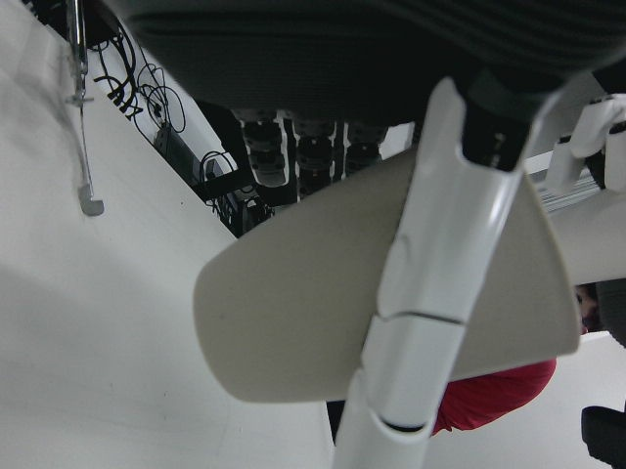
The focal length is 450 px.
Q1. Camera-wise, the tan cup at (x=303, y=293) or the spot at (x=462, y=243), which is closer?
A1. the spot at (x=462, y=243)

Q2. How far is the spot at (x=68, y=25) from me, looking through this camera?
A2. 48.6 cm

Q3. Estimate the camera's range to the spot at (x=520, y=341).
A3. 10.5 cm

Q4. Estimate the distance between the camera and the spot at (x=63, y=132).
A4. 47.9 cm

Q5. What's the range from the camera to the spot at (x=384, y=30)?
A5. 7.1 cm

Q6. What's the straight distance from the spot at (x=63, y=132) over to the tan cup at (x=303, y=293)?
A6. 46.5 cm

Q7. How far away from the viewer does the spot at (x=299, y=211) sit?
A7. 12.0 cm

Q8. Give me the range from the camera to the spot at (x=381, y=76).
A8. 8.1 cm

